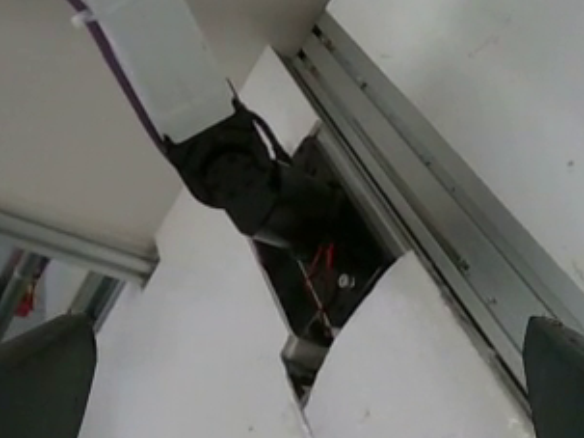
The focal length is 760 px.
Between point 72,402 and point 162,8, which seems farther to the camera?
point 162,8

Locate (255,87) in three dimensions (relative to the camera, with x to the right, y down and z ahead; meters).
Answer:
(-0.038, -0.140, 0.821)

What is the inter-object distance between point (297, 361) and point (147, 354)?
0.312 m

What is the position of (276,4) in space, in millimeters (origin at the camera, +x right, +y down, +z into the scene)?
(-15, -227, 809)

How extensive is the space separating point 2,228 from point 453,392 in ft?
1.845

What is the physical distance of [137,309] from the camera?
919mm

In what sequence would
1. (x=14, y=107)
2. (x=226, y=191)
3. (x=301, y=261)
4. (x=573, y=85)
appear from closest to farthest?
(x=573, y=85)
(x=226, y=191)
(x=301, y=261)
(x=14, y=107)

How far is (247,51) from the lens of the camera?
2.727 ft

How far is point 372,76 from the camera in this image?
2.123 feet

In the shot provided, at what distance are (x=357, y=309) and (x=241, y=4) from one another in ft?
1.332

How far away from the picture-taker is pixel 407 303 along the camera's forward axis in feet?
1.598

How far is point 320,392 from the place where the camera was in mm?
542

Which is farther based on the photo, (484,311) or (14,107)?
(14,107)

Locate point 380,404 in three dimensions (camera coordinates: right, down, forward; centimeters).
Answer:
(5.7, 11.8, 47.9)

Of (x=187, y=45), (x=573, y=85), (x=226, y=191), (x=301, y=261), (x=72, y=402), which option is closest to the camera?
(x=72, y=402)

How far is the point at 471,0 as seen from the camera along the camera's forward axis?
55.4cm

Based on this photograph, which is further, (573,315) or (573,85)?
(573,85)

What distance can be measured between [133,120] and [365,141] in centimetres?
29.6

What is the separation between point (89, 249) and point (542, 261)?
1.921 ft

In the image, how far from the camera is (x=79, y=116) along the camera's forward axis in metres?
0.790

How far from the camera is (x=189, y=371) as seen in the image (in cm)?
74.4

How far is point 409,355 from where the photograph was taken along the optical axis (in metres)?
0.469

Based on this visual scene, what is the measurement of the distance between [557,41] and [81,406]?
403 mm
